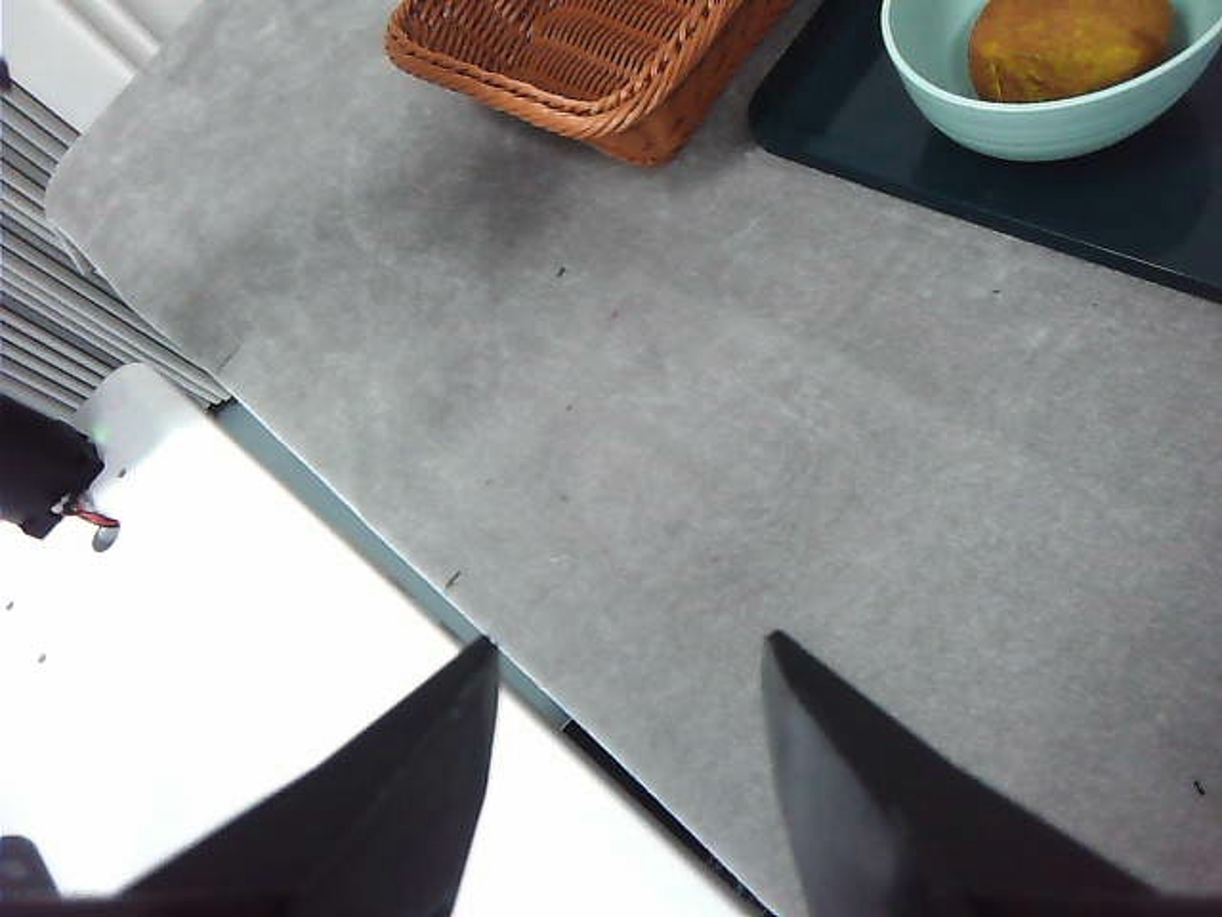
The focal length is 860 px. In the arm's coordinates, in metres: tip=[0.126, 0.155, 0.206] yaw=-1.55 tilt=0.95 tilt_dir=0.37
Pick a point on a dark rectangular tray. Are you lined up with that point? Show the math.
Dark rectangular tray: pixel (1135, 209)
Spot straight below the gripper: (879, 811)
Offset right in the image ≈ 0.120 m
Offset up in the image ≈ 0.201 m
Image right, in the arm's axes = (cos(yaw), sin(yaw)) = (cos(-1.55), sin(-1.55)) = (0.021, -1.000)
Image up, in the arm's axes = (-sin(yaw), cos(yaw)) = (1.000, 0.021)
Move = offset right × image right + offset up × image up = 0.120 × (0.021, -1.000) + 0.201 × (1.000, 0.021) = (0.204, -0.116) m
Target = tip + move = (0.126, 0.155) + (0.204, -0.116) = (0.330, 0.039) m
Length of the move = √(0.204² + (-0.116)²) = 0.235 m
Lined up (within 0.02 m)? 0.235 ≥ 0.02, so no
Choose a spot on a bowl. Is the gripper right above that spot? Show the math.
Bowl: pixel (927, 33)
Spot straight below the gripper: (879, 811)
Offset right in the image ≈ 0.064 m
Offset up in the image ≈ 0.280 m
Image right, in the arm's axes = (cos(yaw), sin(yaw)) = (cos(-1.55), sin(-1.55)) = (0.021, -1.000)
Image up, in the arm's axes = (-sin(yaw), cos(yaw)) = (1.000, 0.021)
Move = offset right × image right + offset up × image up = 0.064 × (0.021, -1.000) + 0.280 × (1.000, 0.021) = (0.281, -0.058) m
Target = tip + move = (0.126, 0.155) + (0.281, -0.058) = (0.407, 0.097) m
Length of the move = √(0.281² + (-0.058)²) = 0.287 m
Lined up (within 0.02 m)? 0.287 ≥ 0.02, so no
